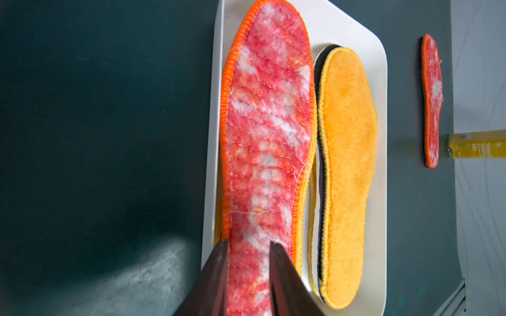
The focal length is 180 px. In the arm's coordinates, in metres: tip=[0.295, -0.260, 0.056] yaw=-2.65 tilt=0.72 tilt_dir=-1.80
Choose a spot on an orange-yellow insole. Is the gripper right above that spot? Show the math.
Orange-yellow insole: at (347, 164)
Spot straight below the gripper: (239, 243)
Offset right in the image: about 0.112 m
Offset up in the image: about 0.043 m
Image right, in the arm's axes = (cos(yaw), sin(yaw)) = (cos(-2.65), sin(-2.65)) = (-0.882, -0.472)
Image up, in the arm's axes = (-sin(yaw), cos(yaw)) = (0.472, -0.882)
Move = offset right * image right + offset up * image up = 0.112 * (-0.882, -0.472) + 0.043 * (0.472, -0.882) = (-0.078, -0.091) m
Target = tip + move = (0.295, -0.260) + (-0.078, -0.091) = (0.217, -0.351) m
Length of the move = sqrt((-0.078)^2 + (-0.091)^2) = 0.120 m
Lined up (within 0.02 m)? 0.120 >= 0.02, so no
